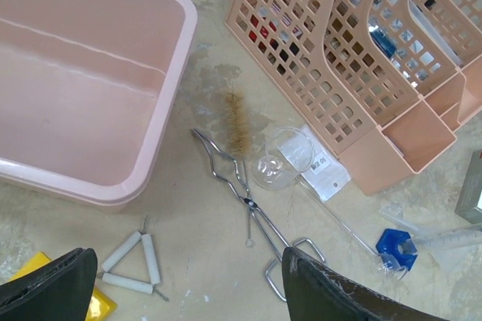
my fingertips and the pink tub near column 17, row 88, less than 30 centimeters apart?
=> no
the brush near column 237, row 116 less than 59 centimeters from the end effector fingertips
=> yes
